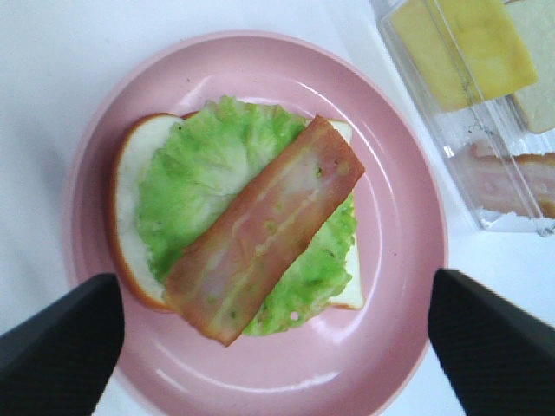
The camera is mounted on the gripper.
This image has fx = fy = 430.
What's the grasp width for the bacon strip @ [218, 285] in centimeters?
About 4.3 centimetres.

Any idea how wide the sandwich @ [187, 205] is in centimeters?
Somewhere near 12.8 centimetres.

Which is at less depth: the plate or the sandwich @ [187, 205]?
The sandwich.

